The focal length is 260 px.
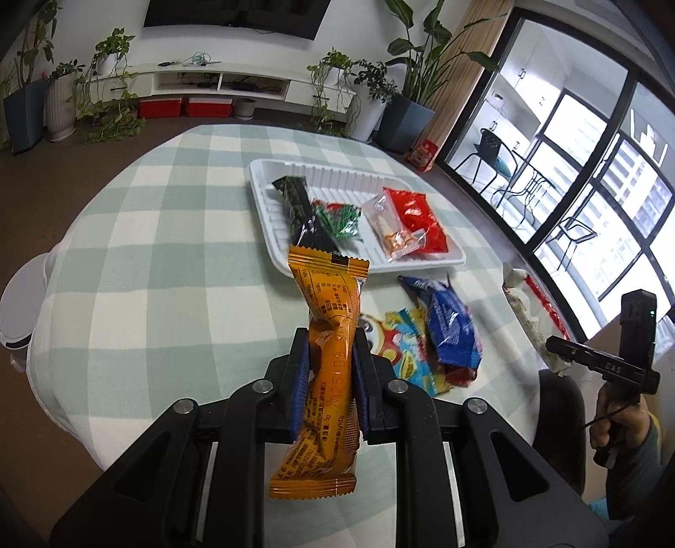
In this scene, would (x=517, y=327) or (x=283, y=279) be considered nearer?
(x=283, y=279)

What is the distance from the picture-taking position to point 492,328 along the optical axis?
0.999ft

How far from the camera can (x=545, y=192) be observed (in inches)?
95.04

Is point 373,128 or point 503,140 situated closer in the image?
point 373,128

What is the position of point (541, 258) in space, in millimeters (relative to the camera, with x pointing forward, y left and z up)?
(1777, -1915, 108)

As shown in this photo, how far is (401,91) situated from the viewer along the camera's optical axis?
1.87 meters

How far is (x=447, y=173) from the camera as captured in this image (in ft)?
8.05

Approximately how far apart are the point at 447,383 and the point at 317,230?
20.1 cm

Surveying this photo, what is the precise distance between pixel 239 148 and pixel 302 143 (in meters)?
0.13

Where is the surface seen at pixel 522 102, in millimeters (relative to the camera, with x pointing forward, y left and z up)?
(2103, -2478, 2148)

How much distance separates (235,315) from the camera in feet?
0.67

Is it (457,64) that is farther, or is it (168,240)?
(457,64)

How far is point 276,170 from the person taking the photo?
33.4 cm

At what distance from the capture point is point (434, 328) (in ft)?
0.73

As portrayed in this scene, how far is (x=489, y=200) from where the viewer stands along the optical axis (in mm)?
2323

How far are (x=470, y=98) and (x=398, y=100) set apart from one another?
93.2 centimetres

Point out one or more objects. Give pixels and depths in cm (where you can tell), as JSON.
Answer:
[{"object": "clear packet", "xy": [390, 228]}, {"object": "black packet", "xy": [302, 210], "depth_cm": 26.8}, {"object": "red packet", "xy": [418, 219], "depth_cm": 34.7}, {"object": "white tray", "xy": [274, 232]}, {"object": "orange snack bar packet", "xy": [333, 337], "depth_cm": 10.0}, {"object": "green packet", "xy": [339, 219], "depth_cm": 31.2}]

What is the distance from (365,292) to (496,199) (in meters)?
3.02
